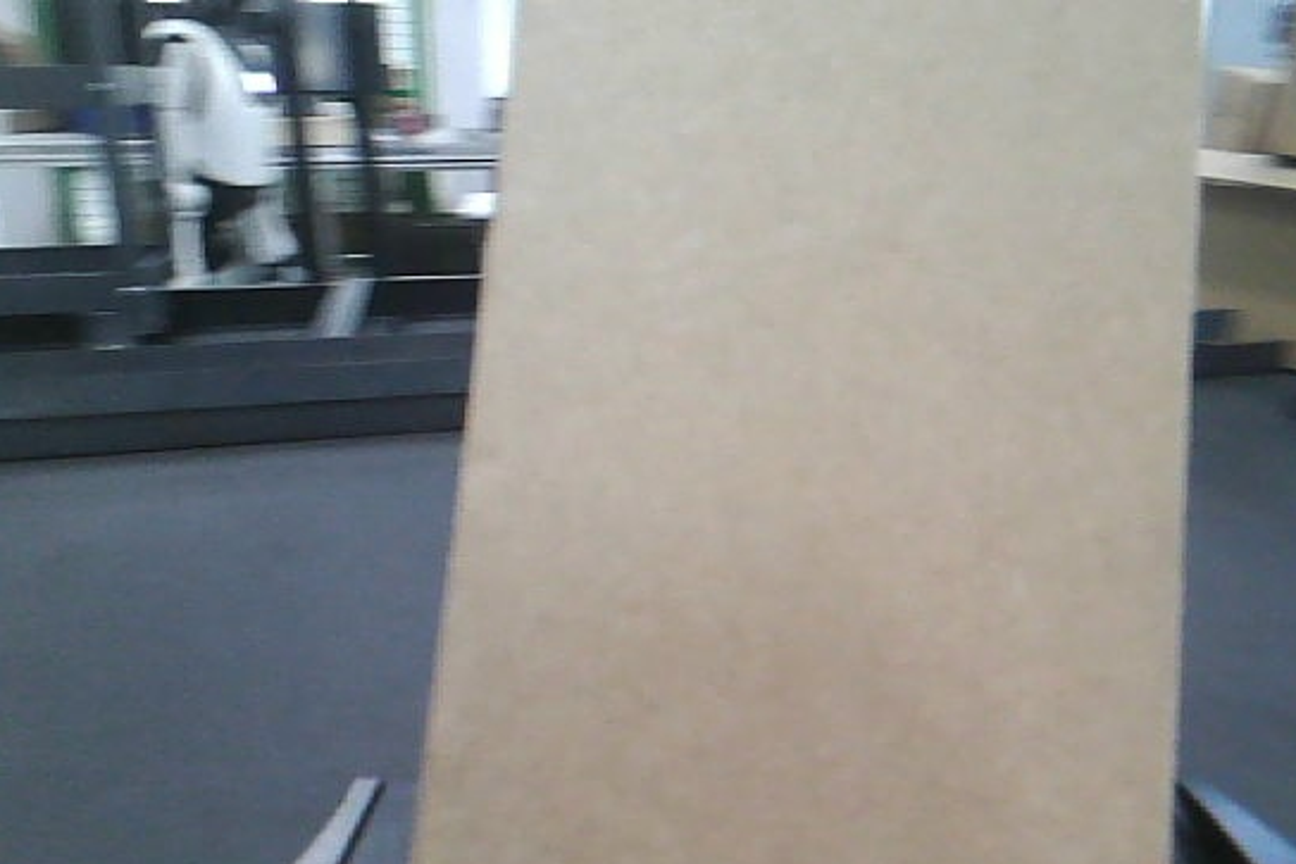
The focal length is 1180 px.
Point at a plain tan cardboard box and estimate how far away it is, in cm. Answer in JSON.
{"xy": [815, 574], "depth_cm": 10.7}
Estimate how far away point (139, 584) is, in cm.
83.5
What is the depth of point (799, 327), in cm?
10.8
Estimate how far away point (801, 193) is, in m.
0.107
